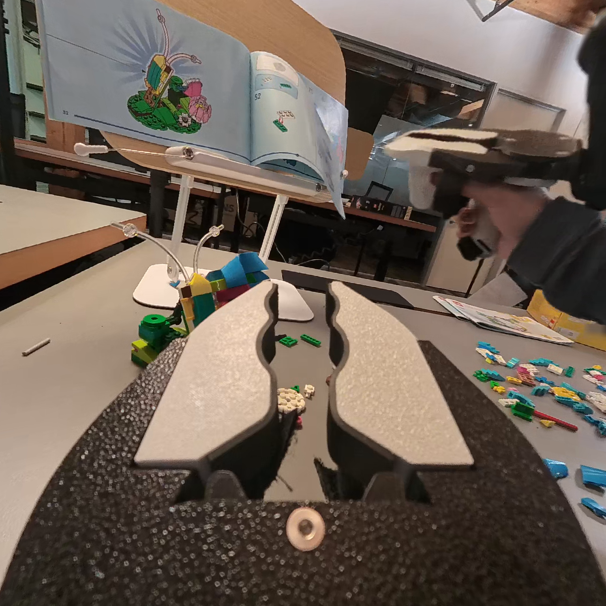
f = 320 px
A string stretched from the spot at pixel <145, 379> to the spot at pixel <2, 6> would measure 2.061 meters.
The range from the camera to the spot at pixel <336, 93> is 0.484 meters.
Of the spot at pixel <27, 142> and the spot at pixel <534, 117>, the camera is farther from the spot at pixel <534, 117>.
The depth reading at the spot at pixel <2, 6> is 1.284 meters.
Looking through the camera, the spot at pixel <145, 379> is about 0.080 meters away.
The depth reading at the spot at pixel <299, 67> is 0.427 meters.
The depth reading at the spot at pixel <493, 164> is 0.248 meters.
